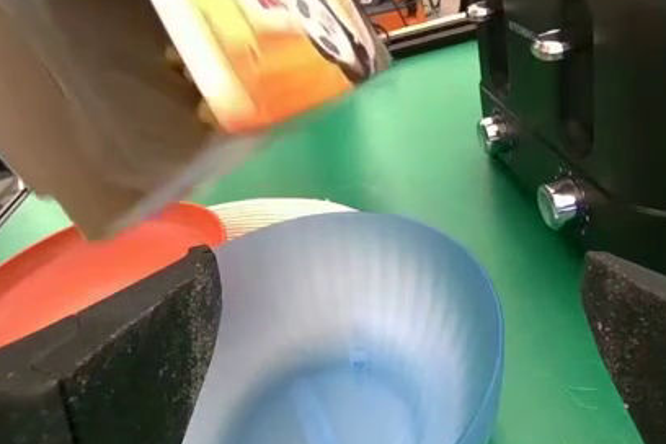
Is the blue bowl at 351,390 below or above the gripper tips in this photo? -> Below
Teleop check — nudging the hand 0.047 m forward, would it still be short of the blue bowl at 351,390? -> Yes
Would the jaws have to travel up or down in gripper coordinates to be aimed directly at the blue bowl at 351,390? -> Down
